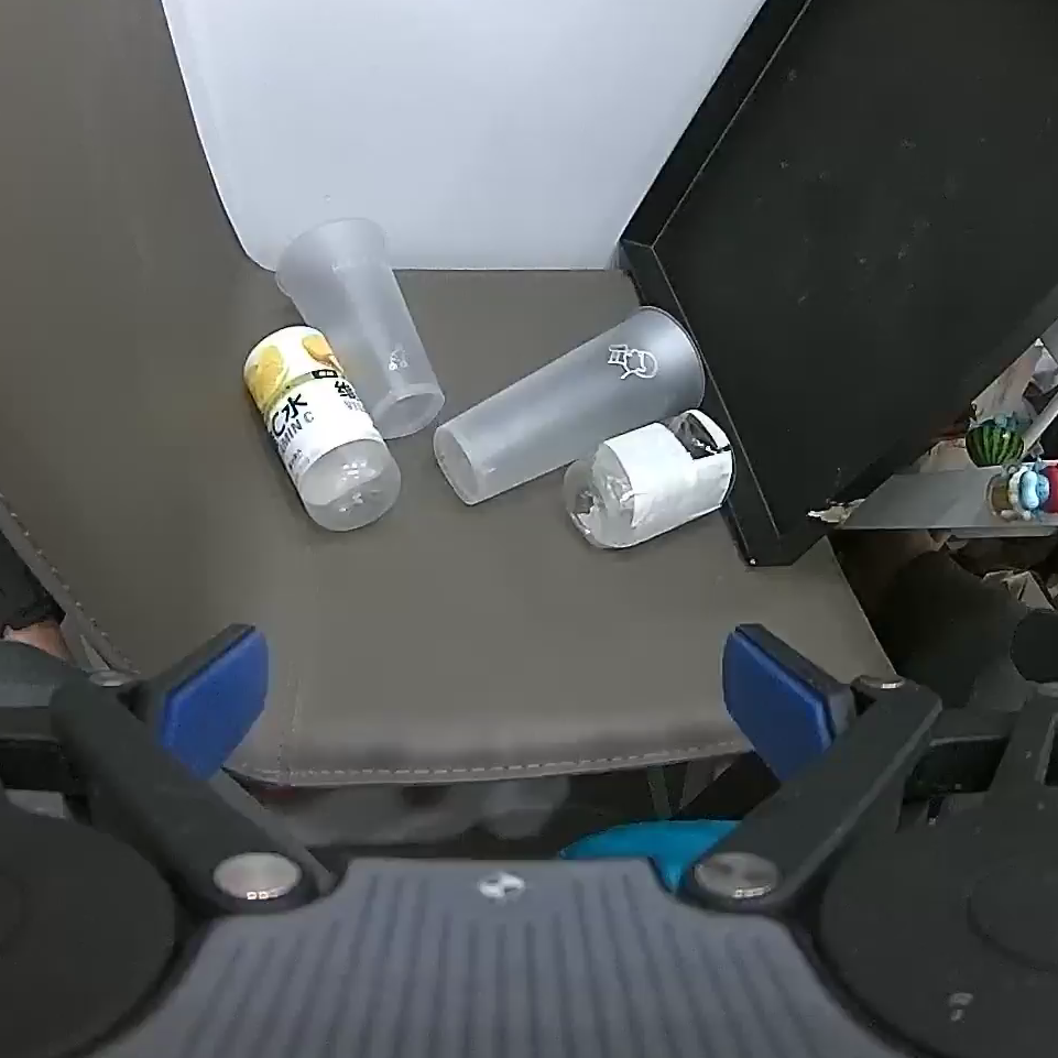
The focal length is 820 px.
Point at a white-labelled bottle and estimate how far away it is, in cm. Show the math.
Location: (649, 477)
Edges: (568, 515), (729, 449)
Size in pixels = sqrt((729 - 568)^2 + (515 - 449)^2) = 174 px
Actual size: about 11.4 cm
Depth = focal length * actual size / size in pixels = 820 * 11.4 / 174 = 53.7 cm
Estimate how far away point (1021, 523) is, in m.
0.418
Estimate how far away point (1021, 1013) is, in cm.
3.8
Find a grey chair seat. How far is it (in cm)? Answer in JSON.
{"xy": [508, 641], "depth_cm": 47.0}
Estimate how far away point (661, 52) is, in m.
0.593
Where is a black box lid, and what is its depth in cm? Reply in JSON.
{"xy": [913, 203], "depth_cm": 46.7}
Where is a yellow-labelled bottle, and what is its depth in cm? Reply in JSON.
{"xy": [318, 427], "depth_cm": 48.0}
